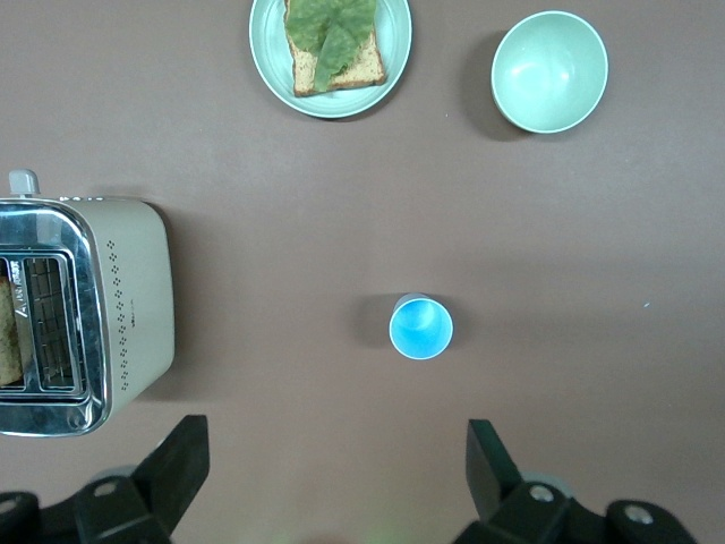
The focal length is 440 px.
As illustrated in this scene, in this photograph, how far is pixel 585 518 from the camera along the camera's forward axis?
0.104 m

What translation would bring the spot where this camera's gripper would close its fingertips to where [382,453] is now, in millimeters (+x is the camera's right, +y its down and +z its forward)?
(35, 202, 490)

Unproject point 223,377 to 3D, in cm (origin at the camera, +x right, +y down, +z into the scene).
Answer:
(-20.7, 14.7, 63.8)

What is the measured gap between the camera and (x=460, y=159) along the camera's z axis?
58.0 cm

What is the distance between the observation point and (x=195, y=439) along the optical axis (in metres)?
0.141

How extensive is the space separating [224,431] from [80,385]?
246mm

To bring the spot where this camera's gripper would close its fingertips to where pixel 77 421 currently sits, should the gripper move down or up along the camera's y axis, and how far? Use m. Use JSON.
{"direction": "down", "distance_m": 0.091}

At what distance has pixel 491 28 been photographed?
0.553m

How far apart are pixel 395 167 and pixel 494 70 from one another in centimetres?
16.4

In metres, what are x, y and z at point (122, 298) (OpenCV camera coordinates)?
(-0.266, 0.024, 0.478)

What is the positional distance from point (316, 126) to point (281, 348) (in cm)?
31.0

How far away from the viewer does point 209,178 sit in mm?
590

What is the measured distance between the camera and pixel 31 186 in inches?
18.59

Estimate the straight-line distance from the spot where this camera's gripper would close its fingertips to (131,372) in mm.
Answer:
428

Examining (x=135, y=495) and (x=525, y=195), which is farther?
(x=525, y=195)

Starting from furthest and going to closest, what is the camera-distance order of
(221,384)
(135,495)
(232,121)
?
1. (221,384)
2. (232,121)
3. (135,495)

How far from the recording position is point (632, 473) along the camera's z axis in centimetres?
65.4

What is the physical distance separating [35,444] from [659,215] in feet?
3.158

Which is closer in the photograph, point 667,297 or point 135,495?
point 135,495

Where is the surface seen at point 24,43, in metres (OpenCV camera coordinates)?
(-0.441, -0.301, 0.564)

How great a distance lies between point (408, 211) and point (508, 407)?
0.320 metres

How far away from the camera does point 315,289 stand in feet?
2.013

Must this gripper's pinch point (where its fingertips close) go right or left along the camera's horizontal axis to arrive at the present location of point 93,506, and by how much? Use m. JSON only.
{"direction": "left", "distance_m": 0.053}

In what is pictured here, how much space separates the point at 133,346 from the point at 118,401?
0.062 meters

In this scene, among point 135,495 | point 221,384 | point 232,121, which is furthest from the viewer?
point 221,384

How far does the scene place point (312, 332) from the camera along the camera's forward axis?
0.624m

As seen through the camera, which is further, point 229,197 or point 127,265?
point 229,197
